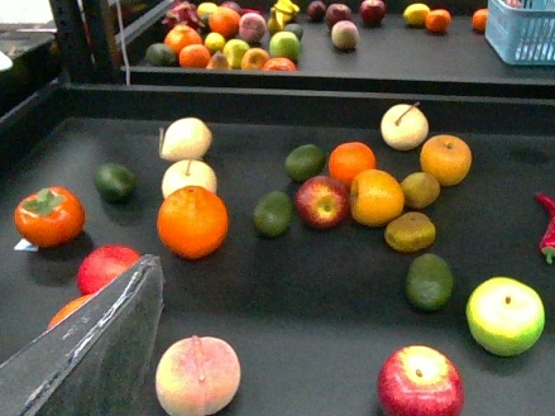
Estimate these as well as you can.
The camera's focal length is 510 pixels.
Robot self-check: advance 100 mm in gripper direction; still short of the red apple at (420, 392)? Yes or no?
Yes
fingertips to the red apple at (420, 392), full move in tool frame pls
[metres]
In gripper coordinates, the offset from the fingertips to the red apple at (420, 392) is 0.081 m right, 0.346 m down and 0.219 m forward.
